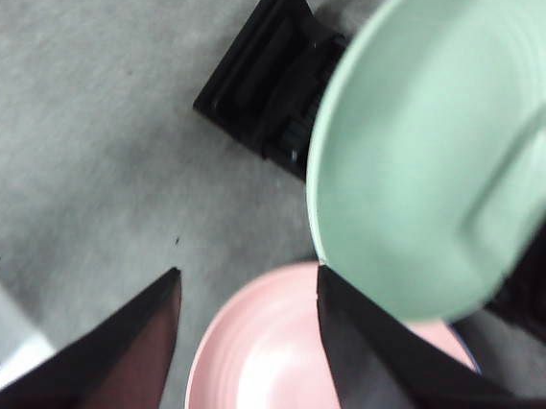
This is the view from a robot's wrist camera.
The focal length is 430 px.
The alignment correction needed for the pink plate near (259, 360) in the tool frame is 0.9 cm to the right and 18.0 cm down.
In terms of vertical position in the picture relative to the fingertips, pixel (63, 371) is further down.
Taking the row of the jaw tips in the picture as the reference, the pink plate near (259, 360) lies below it.
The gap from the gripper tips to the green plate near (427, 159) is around 17.0 cm.
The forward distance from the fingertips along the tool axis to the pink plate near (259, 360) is 15.6 cm.
